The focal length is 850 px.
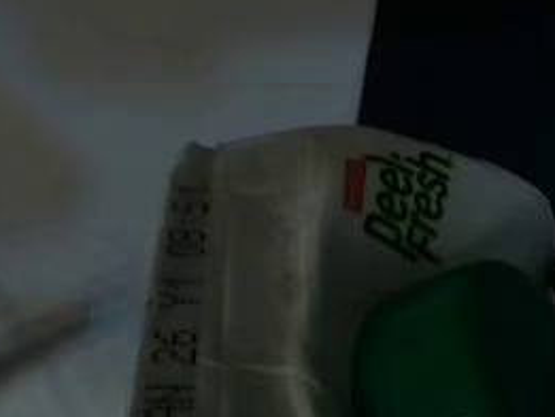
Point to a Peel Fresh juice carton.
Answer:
(292, 379)

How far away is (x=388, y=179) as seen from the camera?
0.10 meters

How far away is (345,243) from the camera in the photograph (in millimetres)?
93

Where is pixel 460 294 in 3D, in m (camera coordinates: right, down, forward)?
(0.017, 0.008, 0.080)

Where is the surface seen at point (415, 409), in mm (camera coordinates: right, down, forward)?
(12, 17, 74)

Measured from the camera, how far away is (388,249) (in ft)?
0.31

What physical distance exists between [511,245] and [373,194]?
1.7 centimetres

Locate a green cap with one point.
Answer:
(453,396)

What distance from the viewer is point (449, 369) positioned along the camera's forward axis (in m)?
0.07

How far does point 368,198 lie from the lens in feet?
0.32

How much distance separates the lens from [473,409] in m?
0.07

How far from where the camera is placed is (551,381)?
7.5 cm

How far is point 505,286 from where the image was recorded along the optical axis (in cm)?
8.2
